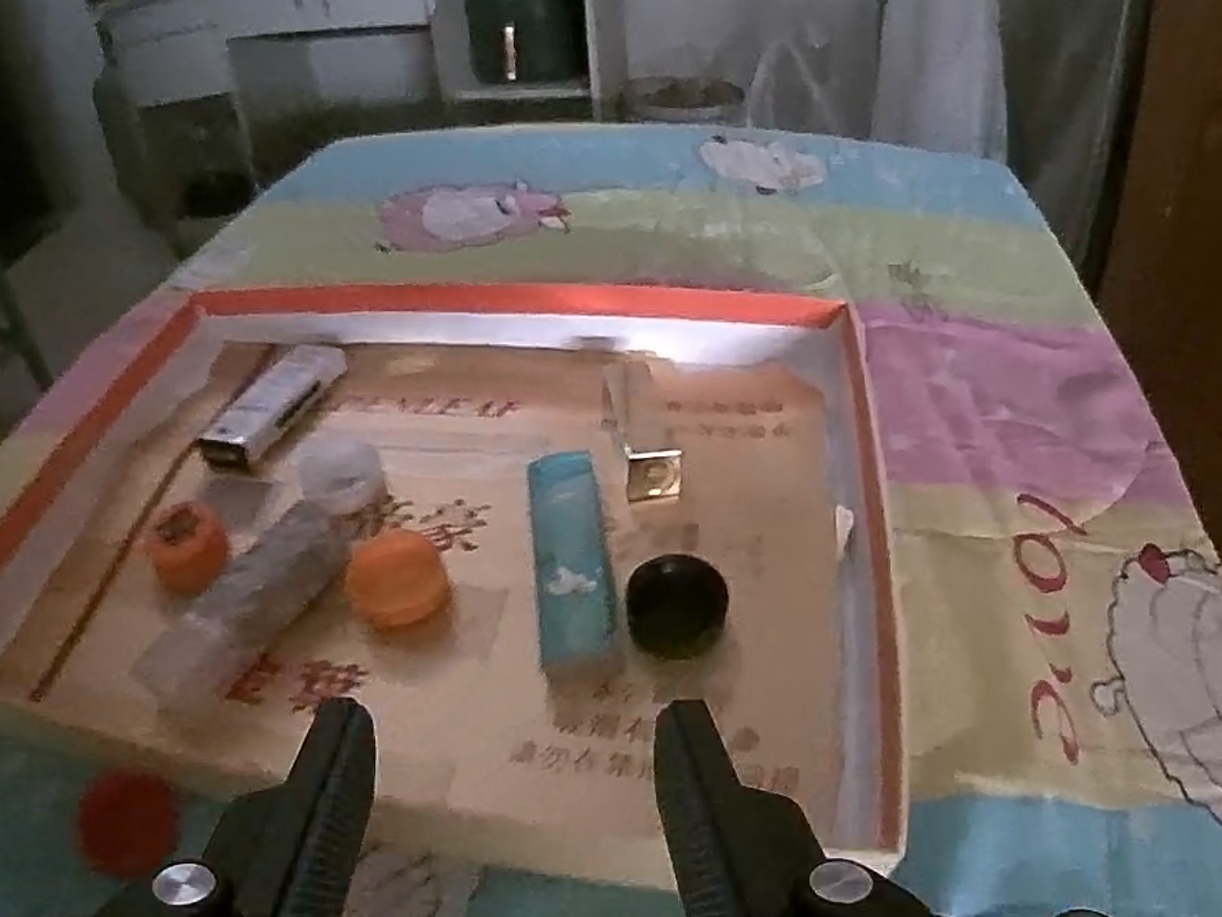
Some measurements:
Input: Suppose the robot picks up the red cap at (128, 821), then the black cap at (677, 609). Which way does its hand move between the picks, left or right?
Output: right
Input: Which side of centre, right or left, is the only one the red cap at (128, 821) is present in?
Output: left
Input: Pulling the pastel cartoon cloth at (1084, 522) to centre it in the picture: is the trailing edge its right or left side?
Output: right
